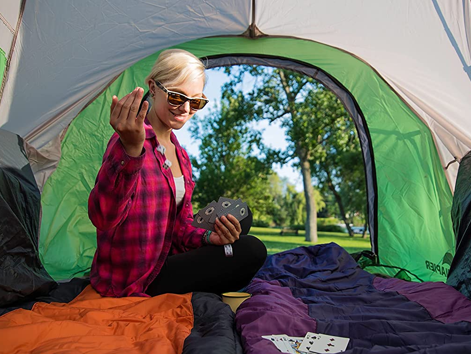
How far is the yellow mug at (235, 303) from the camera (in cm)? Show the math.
Edge pixels: (249, 293), (232, 311)
Real span ≈ 9.2 cm
Span in the image = √((249 - 232)² + (311 - 293)²) = 25 px
Focal length ≈ 450 px
Depth = focal length · real span / span in the image = 450 · 9.2 / 25 = 165.6 cm
